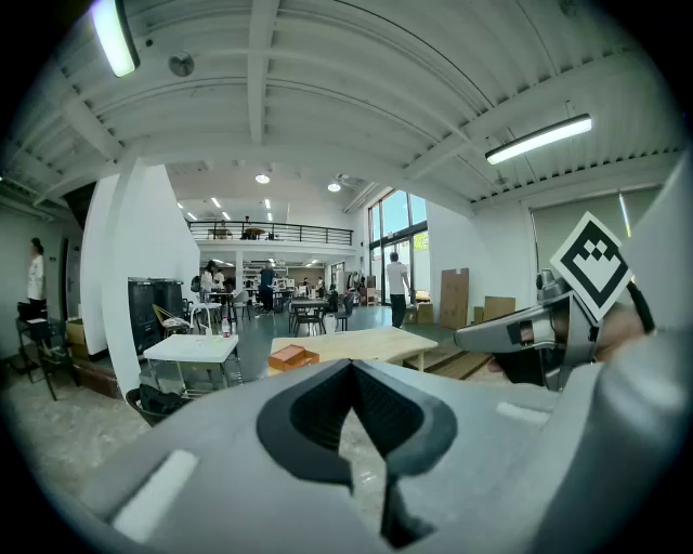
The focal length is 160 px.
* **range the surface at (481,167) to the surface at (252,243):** 6.23 meters
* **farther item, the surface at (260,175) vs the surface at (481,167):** The surface at (260,175)
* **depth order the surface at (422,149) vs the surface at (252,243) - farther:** The surface at (252,243)
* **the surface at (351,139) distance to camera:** 1.46 meters
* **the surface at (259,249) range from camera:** 5.21 meters
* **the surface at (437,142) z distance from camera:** 1.38 meters
